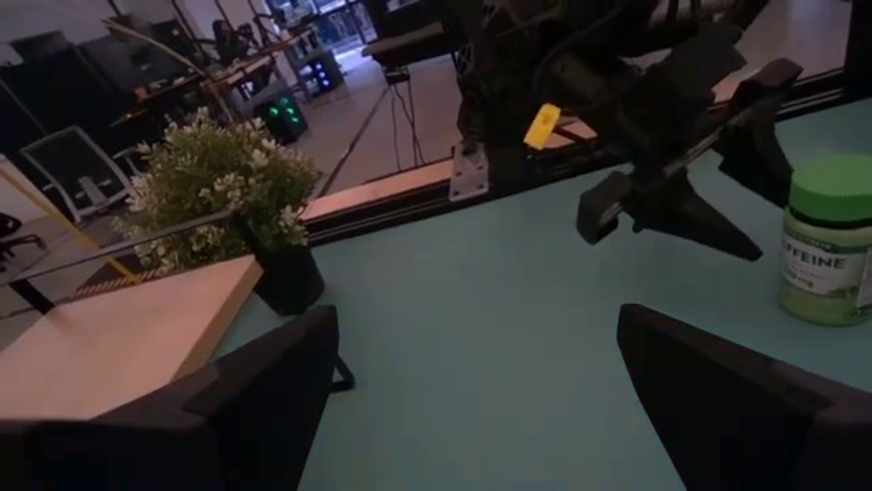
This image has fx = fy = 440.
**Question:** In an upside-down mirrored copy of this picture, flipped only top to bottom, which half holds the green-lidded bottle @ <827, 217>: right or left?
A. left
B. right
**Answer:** B

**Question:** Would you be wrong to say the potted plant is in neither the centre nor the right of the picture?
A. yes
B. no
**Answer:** B

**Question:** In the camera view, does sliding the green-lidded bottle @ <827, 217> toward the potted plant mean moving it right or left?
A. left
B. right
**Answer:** A

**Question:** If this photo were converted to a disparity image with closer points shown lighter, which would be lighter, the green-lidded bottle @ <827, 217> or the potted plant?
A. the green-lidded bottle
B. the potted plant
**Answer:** A

